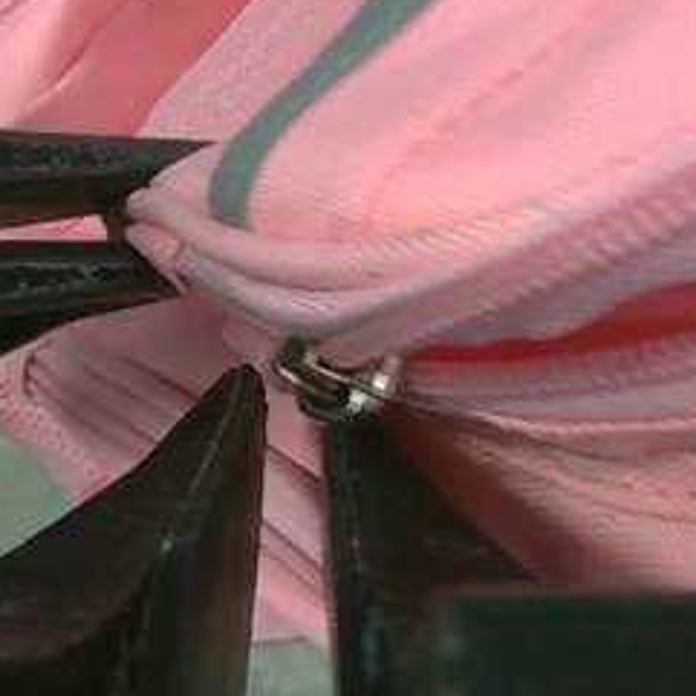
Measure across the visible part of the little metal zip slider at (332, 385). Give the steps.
Real size: about 1.4 cm
Endpoints: (273, 373), (395, 398)
Size in pixels = sqrt((395 - 273)^2 + (398 - 373)^2) = 125 px
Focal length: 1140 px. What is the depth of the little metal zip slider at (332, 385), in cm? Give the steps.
Distance = focal length * real size / size in pixels = 1140 * 1.4 / 125 = 12.8 cm
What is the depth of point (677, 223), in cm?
9.8
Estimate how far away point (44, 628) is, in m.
0.07
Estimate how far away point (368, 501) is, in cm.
9.8
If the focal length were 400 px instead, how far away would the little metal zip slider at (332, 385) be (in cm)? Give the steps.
Distance = focal length * real size / size in pixels = 400 * 1.4 / 125 = 4.5 cm
